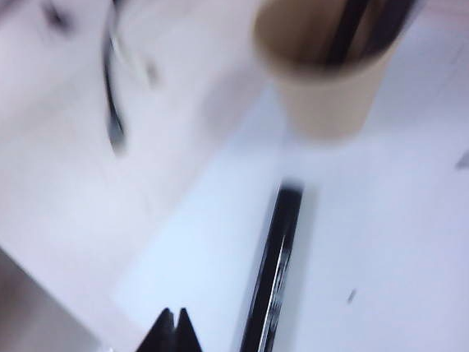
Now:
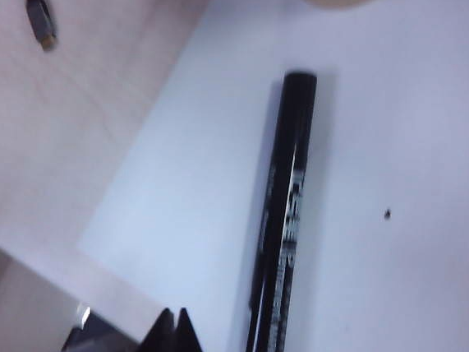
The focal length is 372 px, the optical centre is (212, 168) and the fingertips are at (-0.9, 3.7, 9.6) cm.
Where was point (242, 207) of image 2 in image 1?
[242, 278]
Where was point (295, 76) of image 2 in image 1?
[286, 191]
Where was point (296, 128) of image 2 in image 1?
[286, 221]
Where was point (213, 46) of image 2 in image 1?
[232, 160]
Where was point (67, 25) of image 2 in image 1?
[135, 140]
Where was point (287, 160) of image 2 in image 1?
[277, 244]
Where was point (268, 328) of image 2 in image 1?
out of view
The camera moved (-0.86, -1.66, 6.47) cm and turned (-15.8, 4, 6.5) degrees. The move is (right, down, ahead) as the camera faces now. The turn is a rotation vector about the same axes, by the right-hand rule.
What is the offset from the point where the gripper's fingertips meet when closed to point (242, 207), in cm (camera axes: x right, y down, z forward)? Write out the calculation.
Match in image 1: (242, 278)
Lens distortion: small
Corrected for the turn = (242, 278) rotated by (15.8, -4, -6.5) degrees = (221, 170)
Parallax in y = 170 − 207 = -37 px
Pixels from centre = 170 − 168 = 2 px
Depth = (focal length × move down − pixels from centre × move ahead) ÷ parallax = (372 × (-1.66) − 2 × 6.47) ÷ (-37) = (-617.52 − 12.94) ÷ (-37) = -630.46 ÷ (-37) = 17.0 cm
Right of the camera = (x − centre x) × depth ÷ focal length = (242 − 212) × 17.0 ÷ 372 = 1.4 cm
Down from the camera = (y − centre y) × depth ÷ focal length = (207 − 168) × 17.0 ÷ 372 = 1.8 cm
From the fingertips = (right, down, depth) − fingertips = (1.4, 1.8, 17.0) − (-0.9, 3.7, 9.6) = (2.3, -1.9, 7.4) cm
Between the fingers? no
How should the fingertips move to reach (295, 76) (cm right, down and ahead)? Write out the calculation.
Match in image 1: (286, 191)
Lens distortion: small
Corrected for the turn = (286, 191) rotated by (15.8, -4, -6.5) degrees = (257, 80)
Parallax in x = 257 − 295 = -38 px
Pixels from centre = 257 − 212 = 45 px
Depth = (focal length × move right − pixels from centre × move ahead) ÷ parallax = (372 × (-0.86) − 45 × 6.47) ÷ (-38) = (-319.92 − 291.15) ÷ (-38) = -611.07 ÷ (-38) = 16.1 cm
Right of the camera = (x − centre x) × depth ÷ focal length = (295 − 212) × 16.1 ÷ 372 = 3.6 cm
Down from the camera = (y − centre y) × depth ÷ focal length = (76 − 168) × 16.1 ÷ 372 = -4.0 cm
From the fingertips = (right, down, depth) − fingertips = (3.6, -4.0, 16.1) − (-0.9, 3.7, 9.6) = (4.5, -7.7, 6.5) cm
Between the fingers? no
